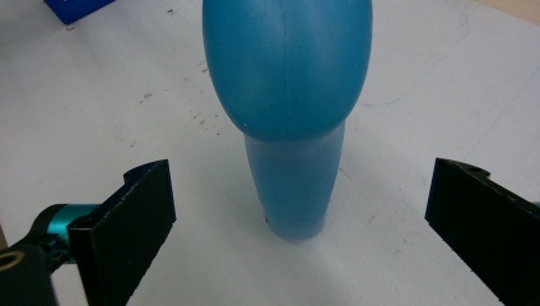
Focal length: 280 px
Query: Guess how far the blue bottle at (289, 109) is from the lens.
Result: 7.5 centimeters
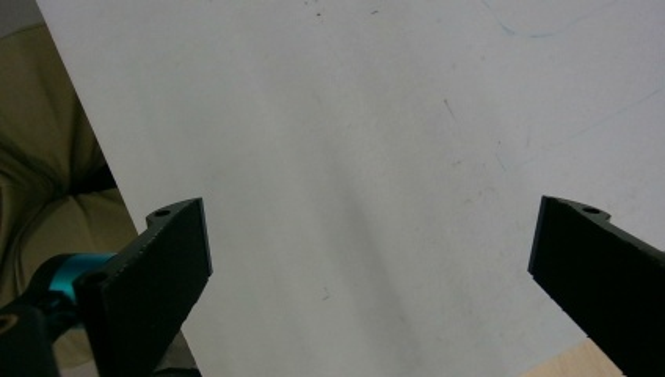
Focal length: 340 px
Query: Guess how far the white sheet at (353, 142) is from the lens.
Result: 24.4 centimeters
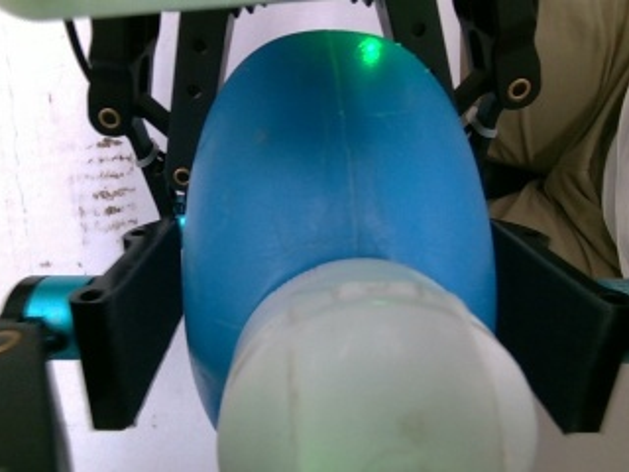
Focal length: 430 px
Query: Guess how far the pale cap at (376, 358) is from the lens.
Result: 5.3 centimeters
